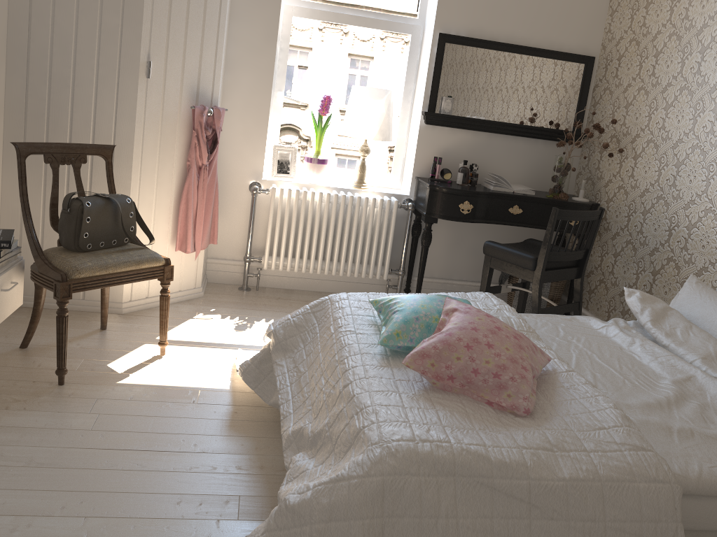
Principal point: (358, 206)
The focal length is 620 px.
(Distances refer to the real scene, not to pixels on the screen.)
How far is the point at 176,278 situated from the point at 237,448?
1.52m

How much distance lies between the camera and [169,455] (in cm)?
206

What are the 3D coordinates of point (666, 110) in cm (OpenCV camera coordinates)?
(165, -51, 330)

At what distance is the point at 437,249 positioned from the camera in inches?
162

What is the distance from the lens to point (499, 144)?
13.3 ft

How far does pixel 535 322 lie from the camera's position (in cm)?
243

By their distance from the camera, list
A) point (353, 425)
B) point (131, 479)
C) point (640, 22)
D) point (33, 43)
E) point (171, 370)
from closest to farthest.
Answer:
1. point (353, 425)
2. point (131, 479)
3. point (171, 370)
4. point (33, 43)
5. point (640, 22)

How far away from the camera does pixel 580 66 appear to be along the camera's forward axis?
4023mm

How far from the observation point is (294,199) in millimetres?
3788

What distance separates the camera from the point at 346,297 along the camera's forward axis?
7.71 ft

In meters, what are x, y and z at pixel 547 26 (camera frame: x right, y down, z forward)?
(1.21, -1.15, 3.95)

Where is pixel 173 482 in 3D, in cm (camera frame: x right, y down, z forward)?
(-58, 86, 193)

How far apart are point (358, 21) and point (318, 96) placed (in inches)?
21.4

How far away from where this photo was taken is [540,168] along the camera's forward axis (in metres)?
4.11

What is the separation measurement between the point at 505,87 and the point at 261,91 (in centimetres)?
156

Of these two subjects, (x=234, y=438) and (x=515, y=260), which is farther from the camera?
(x=515, y=260)

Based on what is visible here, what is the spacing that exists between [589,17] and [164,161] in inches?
110

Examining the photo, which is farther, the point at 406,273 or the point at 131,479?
the point at 406,273

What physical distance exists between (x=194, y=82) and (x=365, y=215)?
128 cm

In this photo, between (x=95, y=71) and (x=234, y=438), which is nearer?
(x=234, y=438)

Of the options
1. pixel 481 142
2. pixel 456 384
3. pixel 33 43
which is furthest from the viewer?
pixel 481 142

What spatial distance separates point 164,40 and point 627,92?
264cm

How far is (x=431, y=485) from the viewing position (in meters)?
1.32
